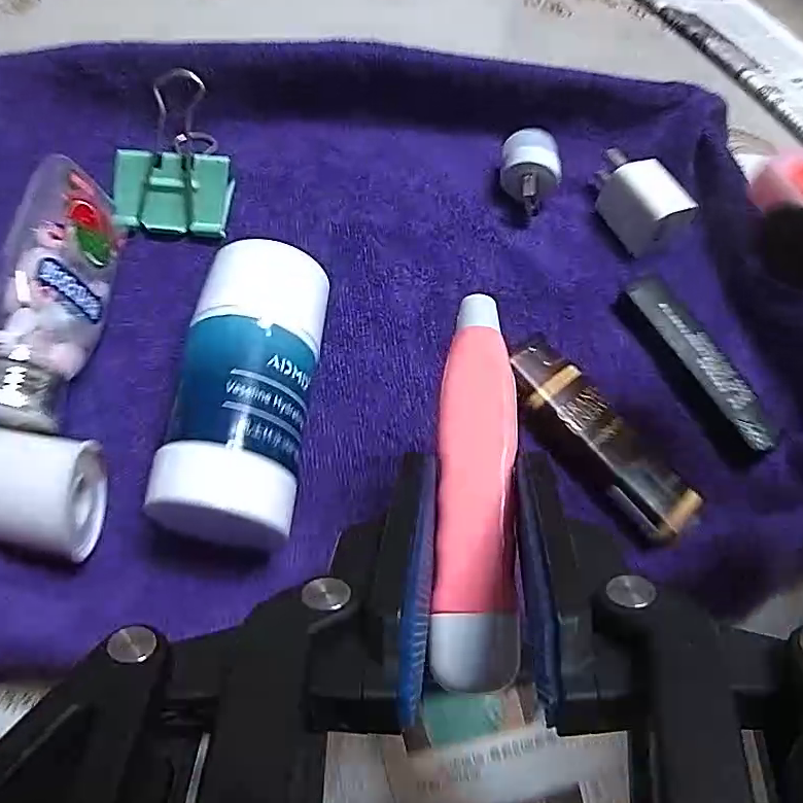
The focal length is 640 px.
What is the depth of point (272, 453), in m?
0.13
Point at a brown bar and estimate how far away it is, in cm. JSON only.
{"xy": [602, 425], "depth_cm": 18.3}
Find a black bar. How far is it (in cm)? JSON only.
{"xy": [700, 369], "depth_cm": 20.7}
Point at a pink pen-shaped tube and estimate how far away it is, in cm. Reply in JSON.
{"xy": [476, 451], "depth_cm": 11.9}
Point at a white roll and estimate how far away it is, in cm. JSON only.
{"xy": [31, 508], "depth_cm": 11.2}
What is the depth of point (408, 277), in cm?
20.8
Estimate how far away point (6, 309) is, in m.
0.13
